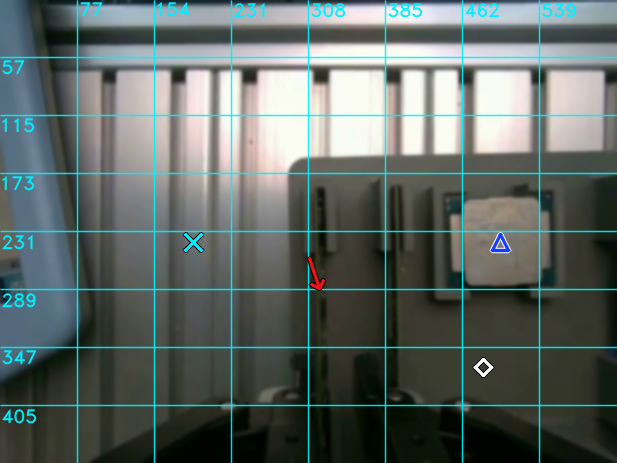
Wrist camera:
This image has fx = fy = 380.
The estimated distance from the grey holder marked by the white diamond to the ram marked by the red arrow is 100 mm.
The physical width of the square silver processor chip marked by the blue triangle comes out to 41 mm.
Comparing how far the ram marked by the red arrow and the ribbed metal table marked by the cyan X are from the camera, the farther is the ribbed metal table.
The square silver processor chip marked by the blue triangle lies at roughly 186 mm from the camera.
